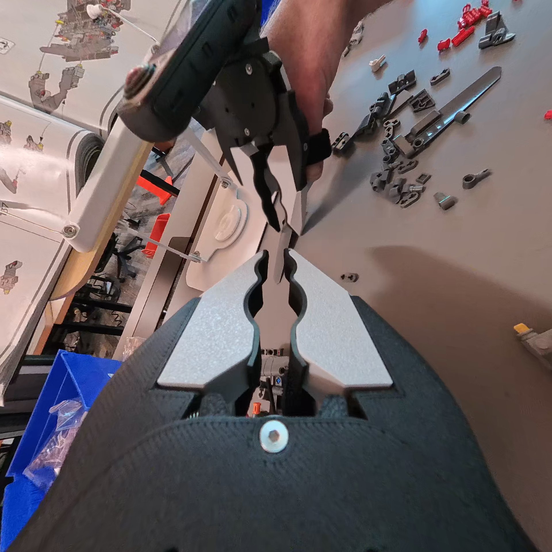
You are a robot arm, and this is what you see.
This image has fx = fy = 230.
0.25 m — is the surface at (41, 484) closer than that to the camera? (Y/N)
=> N
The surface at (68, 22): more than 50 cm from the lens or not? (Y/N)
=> N
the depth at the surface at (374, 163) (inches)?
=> about 9.3 in
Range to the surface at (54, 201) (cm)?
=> about 21.0 cm
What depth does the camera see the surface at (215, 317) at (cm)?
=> about 8.5 cm
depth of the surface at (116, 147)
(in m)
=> about 0.210 m
